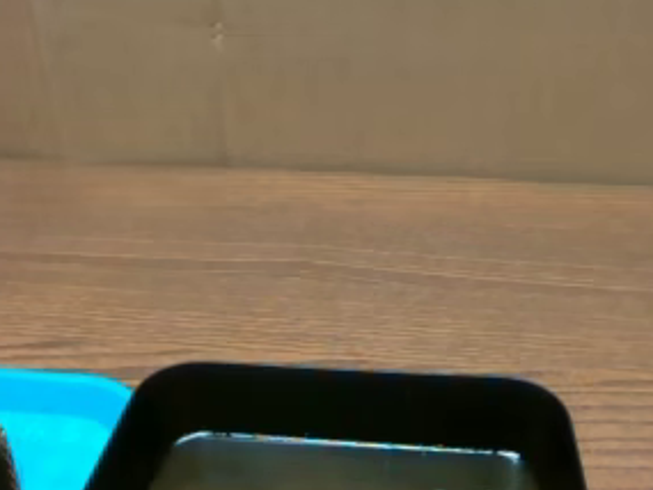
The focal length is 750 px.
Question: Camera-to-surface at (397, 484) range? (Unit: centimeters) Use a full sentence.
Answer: The distance from the camera to the surface at (397, 484) is 33.3 cm.

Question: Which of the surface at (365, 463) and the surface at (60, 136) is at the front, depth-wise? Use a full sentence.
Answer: Between the surface at (365, 463) and the surface at (60, 136), the one more in the foreground is the surface at (365, 463).

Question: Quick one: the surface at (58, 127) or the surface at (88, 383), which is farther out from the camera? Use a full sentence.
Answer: Of the surface at (88, 383) and the surface at (58, 127), the more distant from the viewpoint is the surface at (58, 127).

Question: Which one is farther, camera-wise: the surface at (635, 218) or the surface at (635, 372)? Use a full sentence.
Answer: Of the pair the surface at (635, 218) and the surface at (635, 372), the one farther out is the surface at (635, 218).

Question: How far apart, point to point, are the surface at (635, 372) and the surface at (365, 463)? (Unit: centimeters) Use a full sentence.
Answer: The distance separating the surface at (635, 372) and the surface at (365, 463) is roughly 16.5 cm.

